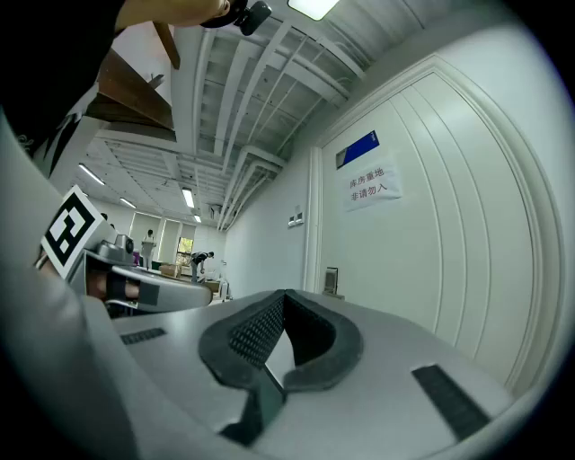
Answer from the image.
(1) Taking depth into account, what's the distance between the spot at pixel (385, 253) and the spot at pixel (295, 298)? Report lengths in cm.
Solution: Looks like 52.4 cm.
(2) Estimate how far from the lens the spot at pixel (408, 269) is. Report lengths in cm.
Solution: 36.5 cm or so.
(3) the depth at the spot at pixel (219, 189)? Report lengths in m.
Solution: Looks like 2.673 m.
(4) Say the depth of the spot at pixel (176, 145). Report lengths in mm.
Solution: I'd estimate 1256 mm.
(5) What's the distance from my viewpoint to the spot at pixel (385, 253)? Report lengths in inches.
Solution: About 17.8 in from the camera.
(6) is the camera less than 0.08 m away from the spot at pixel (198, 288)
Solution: No
